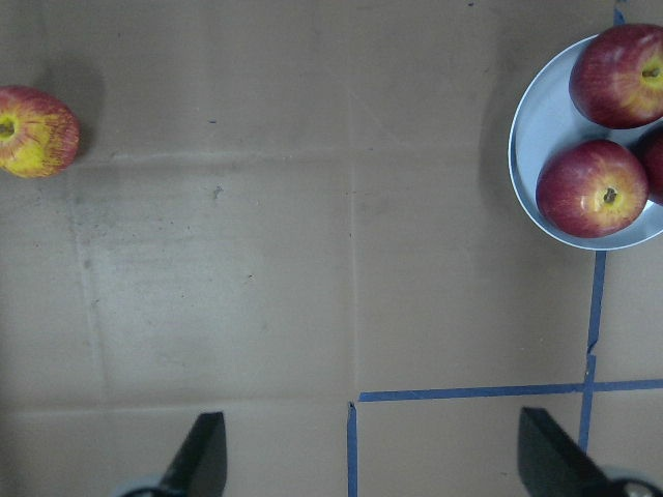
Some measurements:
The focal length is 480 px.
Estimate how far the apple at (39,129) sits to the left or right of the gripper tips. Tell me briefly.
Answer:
Just about 235 millimeters left.
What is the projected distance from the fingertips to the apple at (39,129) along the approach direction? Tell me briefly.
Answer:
Around 212 millimeters forward.
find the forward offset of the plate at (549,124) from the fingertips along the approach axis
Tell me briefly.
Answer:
276 millimeters or so.
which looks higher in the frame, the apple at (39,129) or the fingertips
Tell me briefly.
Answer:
The apple at (39,129) is higher in the frame.
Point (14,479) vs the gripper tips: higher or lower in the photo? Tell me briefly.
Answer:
In the photo, point (14,479) appears lower than the gripper tips.
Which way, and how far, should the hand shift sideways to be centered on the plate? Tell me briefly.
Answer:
Approximately 174 millimeters right.
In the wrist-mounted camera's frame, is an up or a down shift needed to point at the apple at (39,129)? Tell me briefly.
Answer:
Direction: up.
